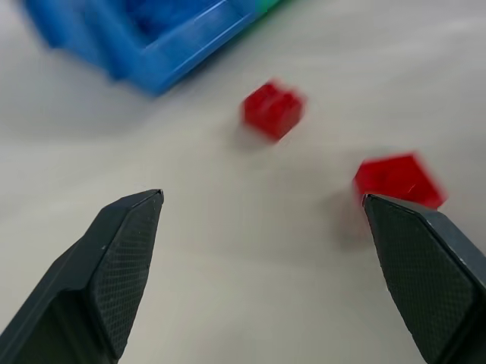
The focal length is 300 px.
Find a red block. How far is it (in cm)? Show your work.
Position in the image: (272, 109)
Opposite edges: (249, 95), (296, 123)
Apparent size = sqrt((296 - 249)^2 + (123 - 95)^2) = 55 px
Physical size ≈ 3.6 cm
Distance from the camera = focal length * physical size / apparent size = 300 * 3.6 / 55 = 19.6 cm
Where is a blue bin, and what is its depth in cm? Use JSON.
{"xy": [168, 45], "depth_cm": 20.3}
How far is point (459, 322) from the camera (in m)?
0.060
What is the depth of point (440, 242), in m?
0.066
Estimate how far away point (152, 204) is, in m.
0.090
